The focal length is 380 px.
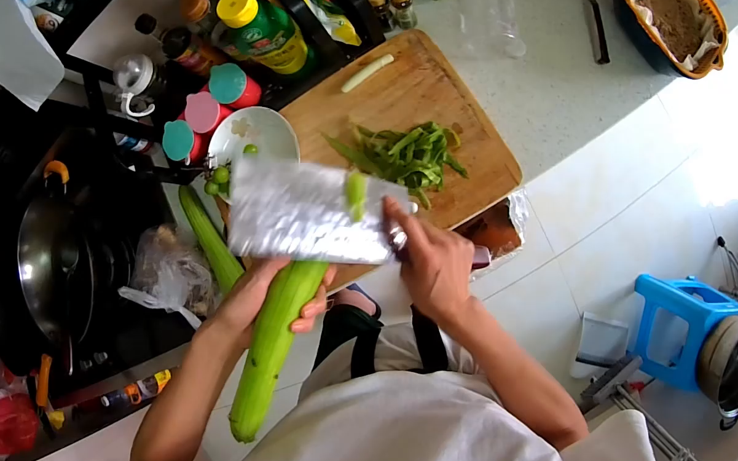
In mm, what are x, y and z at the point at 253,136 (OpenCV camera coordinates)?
(-205, -168, 636)

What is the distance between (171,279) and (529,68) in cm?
74.0

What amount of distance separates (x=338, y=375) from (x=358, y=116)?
403 mm

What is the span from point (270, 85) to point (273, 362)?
1.732 feet

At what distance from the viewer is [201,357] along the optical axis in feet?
1.136

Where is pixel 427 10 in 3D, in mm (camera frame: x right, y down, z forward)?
(119, -397, 600)

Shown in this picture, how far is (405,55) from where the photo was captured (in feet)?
1.930

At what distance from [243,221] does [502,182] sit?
422 millimetres

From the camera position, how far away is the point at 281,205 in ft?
1.098

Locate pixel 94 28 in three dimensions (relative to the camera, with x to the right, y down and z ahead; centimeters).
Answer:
(-48.2, -36.3, 47.1)

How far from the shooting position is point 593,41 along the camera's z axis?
1.752 feet

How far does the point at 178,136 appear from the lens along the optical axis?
624 mm

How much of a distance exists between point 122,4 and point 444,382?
75.9 centimetres

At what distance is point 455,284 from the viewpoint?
0.395 meters

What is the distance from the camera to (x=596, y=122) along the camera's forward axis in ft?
1.848

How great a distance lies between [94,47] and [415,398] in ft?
2.471

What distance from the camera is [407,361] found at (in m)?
0.447

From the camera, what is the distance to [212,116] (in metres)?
0.617
